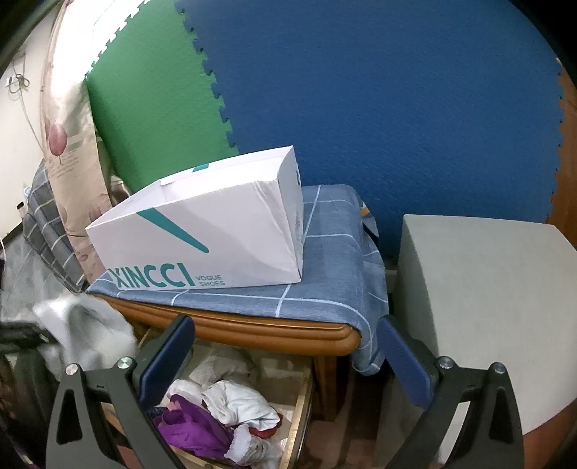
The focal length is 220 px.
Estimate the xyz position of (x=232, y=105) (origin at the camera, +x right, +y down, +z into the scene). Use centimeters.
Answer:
(-13.2, -36.6, 46.6)

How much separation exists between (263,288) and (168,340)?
15.4cm

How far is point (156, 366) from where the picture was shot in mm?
65

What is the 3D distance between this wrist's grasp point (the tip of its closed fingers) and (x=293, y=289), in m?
0.090

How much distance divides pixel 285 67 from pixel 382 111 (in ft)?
0.771

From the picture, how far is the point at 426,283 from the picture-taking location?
0.228 metres

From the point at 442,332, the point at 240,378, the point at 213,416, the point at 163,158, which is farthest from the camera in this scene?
the point at 163,158

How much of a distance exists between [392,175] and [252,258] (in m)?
0.411

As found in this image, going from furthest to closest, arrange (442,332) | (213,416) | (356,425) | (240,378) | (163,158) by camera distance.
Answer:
(163,158), (356,425), (240,378), (213,416), (442,332)

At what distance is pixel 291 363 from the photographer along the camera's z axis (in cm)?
37.0

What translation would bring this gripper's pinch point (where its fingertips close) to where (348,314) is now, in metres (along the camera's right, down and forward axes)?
(0.055, 0.020, 0.055)

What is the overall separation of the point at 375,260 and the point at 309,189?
0.206m

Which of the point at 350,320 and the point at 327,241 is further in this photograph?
the point at 327,241

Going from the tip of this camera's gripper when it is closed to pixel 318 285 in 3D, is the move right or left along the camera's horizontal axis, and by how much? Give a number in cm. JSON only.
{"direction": "right", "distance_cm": 3.3}

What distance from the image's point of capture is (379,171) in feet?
1.503

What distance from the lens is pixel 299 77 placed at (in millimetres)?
380

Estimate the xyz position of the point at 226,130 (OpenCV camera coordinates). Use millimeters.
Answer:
(-156, -318, 517)

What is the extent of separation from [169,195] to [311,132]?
0.344 metres

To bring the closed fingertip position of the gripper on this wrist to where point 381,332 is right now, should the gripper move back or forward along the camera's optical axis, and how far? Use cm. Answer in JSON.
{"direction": "back", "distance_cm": 2.8}

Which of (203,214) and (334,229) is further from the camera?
(334,229)

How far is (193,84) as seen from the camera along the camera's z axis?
44.2 cm

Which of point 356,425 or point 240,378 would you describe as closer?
point 240,378

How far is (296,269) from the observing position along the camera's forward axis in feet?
0.727

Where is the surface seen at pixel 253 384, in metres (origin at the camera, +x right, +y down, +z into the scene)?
(-0.056, 0.239, 0.339)

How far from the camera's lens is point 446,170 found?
0.390 metres

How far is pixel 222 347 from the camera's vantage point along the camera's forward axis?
0.426 m

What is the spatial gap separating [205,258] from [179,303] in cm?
6.2
